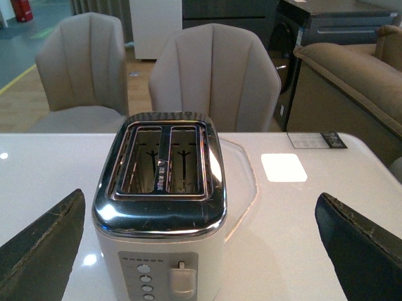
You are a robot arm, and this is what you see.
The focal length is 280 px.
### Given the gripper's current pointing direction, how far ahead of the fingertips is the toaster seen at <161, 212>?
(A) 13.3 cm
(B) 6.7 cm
A

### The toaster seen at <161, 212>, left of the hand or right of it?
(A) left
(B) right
A

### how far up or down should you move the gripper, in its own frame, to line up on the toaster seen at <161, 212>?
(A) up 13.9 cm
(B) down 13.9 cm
B

